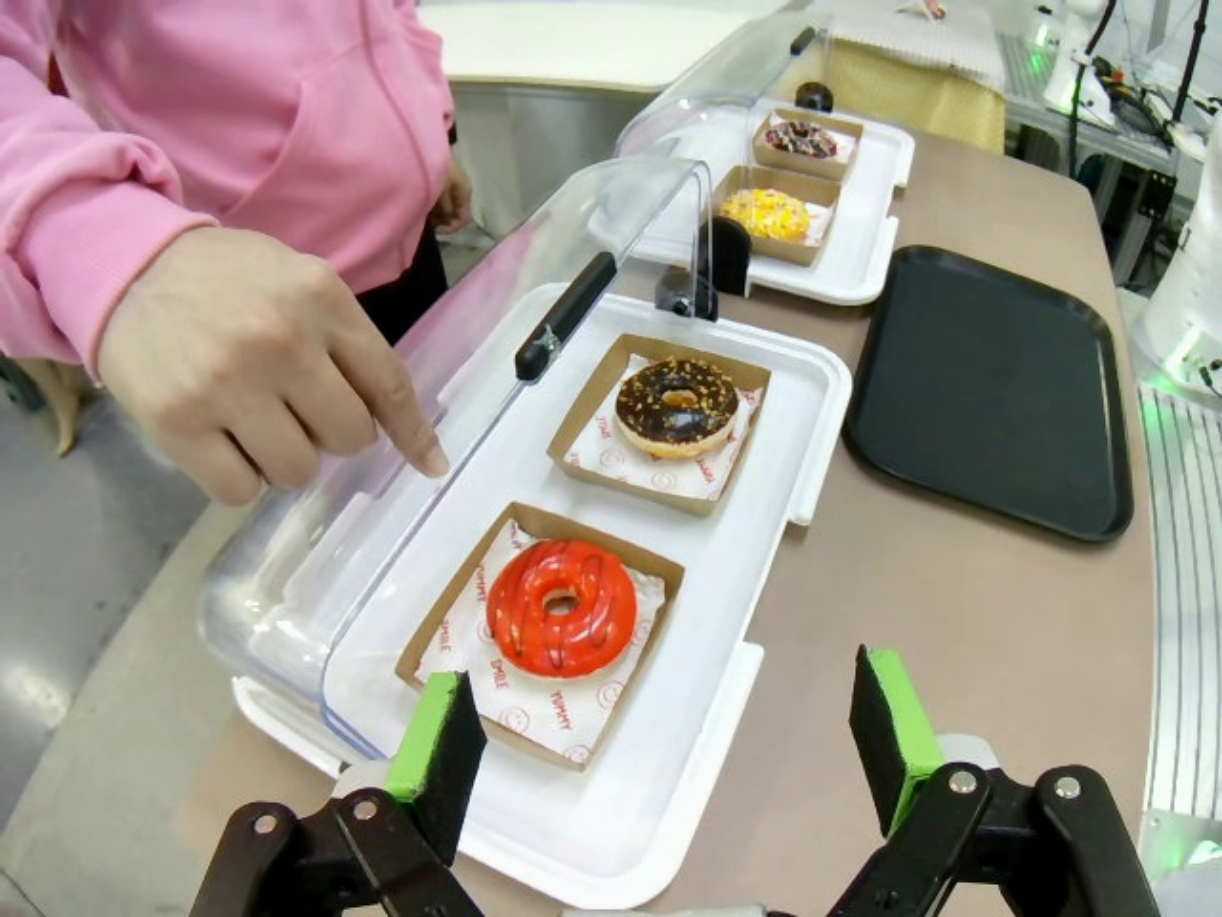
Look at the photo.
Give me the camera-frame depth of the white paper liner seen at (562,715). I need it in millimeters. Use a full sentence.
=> The camera sees the white paper liner seen at (562,715) at a depth of 403 mm.
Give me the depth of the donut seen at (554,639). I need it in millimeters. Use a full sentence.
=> The camera sees the donut seen at (554,639) at a depth of 398 mm.
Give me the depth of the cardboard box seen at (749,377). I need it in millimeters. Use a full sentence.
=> The camera sees the cardboard box seen at (749,377) at a depth of 556 mm.
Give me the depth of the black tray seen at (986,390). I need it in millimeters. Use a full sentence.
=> The camera sees the black tray seen at (986,390) at a depth of 564 mm.
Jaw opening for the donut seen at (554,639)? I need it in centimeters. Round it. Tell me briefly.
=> The width of the donut seen at (554,639) is 9 cm.
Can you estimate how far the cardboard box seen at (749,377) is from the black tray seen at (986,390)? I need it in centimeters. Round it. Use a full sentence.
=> In the real scene, the black tray seen at (986,390) and the cardboard box seen at (749,377) are separated by 23 cm, point to point.
